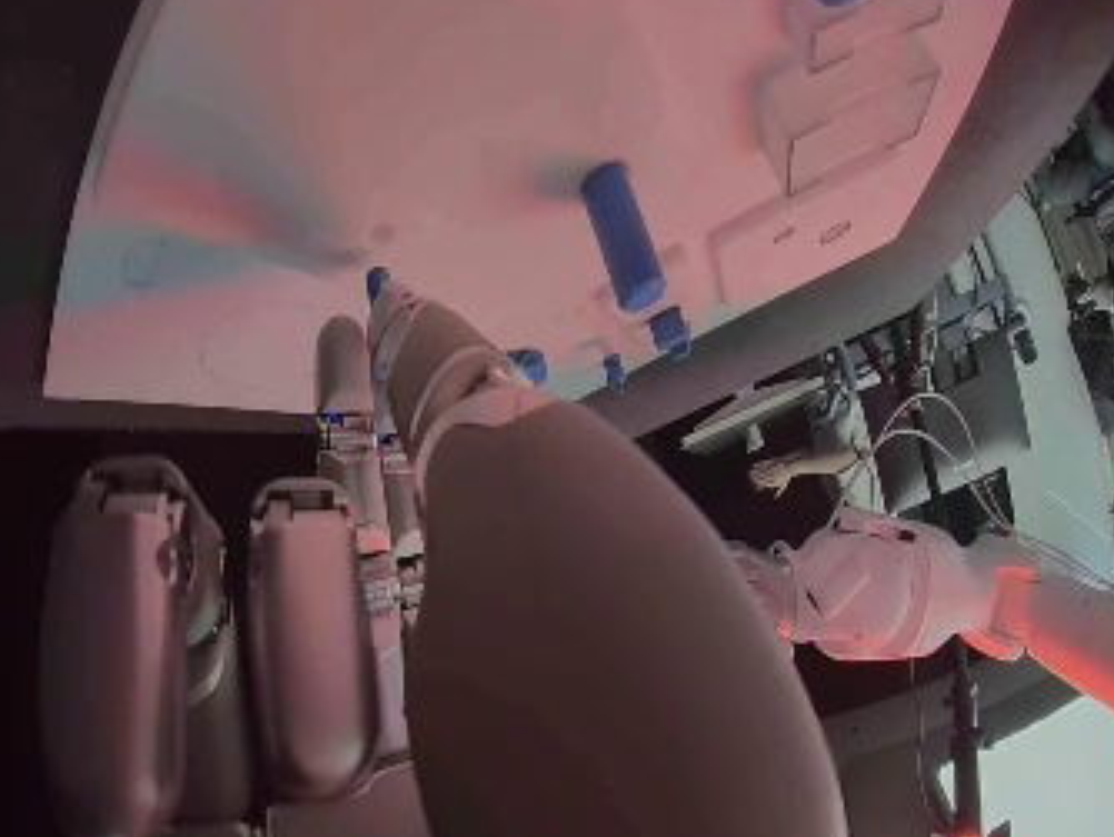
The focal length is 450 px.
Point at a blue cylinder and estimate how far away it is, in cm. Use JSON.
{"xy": [632, 261], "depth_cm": 12.3}
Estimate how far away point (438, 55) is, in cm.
9.1
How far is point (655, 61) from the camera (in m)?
0.106
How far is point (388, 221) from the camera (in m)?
0.140
